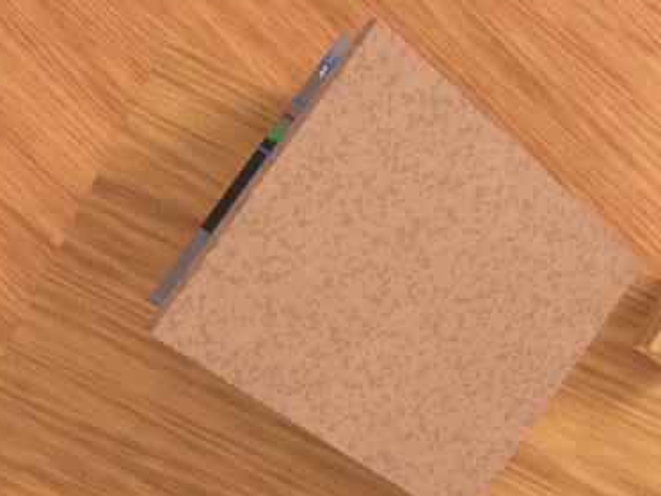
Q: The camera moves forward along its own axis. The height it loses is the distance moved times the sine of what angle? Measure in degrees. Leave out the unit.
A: 87
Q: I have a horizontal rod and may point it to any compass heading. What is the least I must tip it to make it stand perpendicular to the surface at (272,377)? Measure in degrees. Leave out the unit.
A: 60
